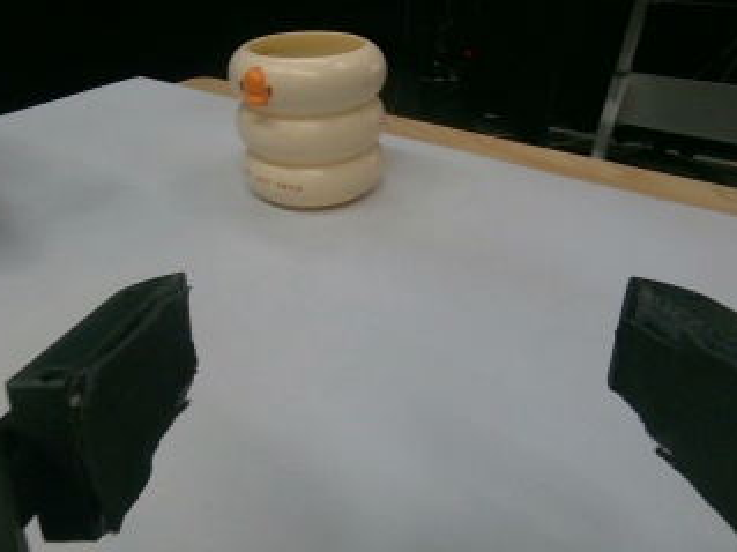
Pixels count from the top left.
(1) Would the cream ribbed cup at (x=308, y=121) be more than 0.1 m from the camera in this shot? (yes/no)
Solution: yes
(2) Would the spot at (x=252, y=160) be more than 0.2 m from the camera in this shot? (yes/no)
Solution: yes
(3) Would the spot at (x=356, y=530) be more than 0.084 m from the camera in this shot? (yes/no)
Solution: yes
